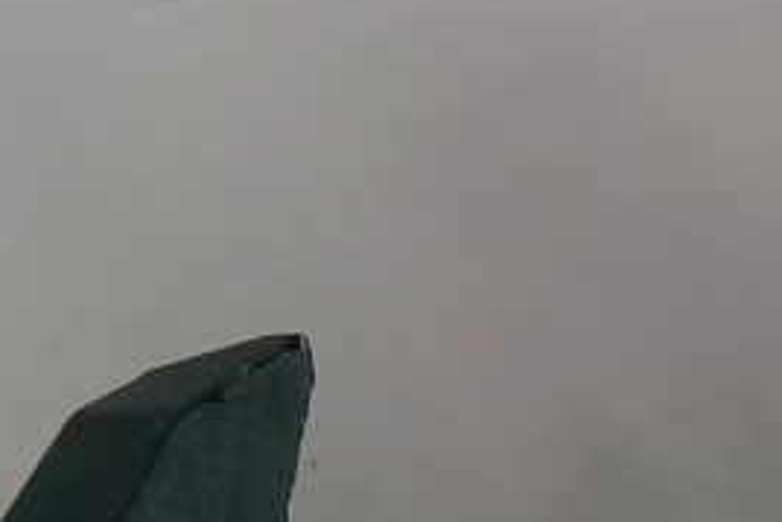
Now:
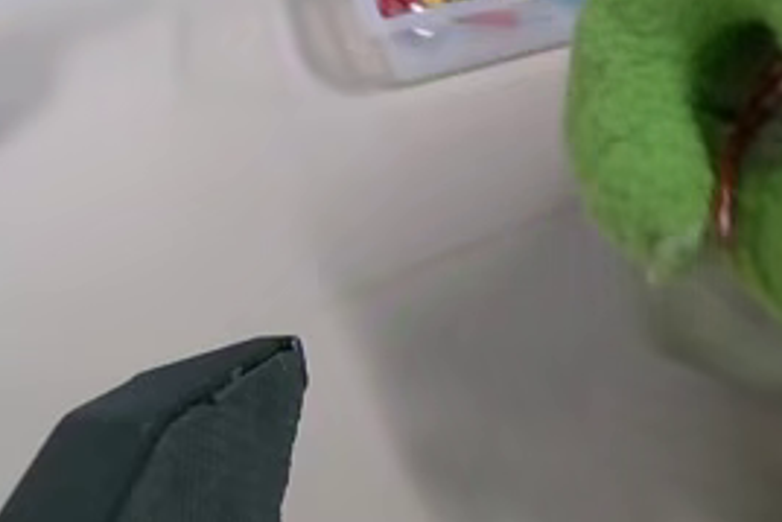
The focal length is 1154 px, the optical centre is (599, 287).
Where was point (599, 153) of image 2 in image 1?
moved
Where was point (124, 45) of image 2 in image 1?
out of view
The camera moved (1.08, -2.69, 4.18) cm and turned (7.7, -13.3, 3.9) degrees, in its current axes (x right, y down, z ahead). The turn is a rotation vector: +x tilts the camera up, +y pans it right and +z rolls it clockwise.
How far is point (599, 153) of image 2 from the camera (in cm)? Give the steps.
Match in image 1: it moved, so can't triangulate
Depth by eye ≈ 15.1 cm
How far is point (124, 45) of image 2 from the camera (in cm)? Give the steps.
Match in image 1: out of view, so can't triangulate
Depth by eye ≈ 43.2 cm
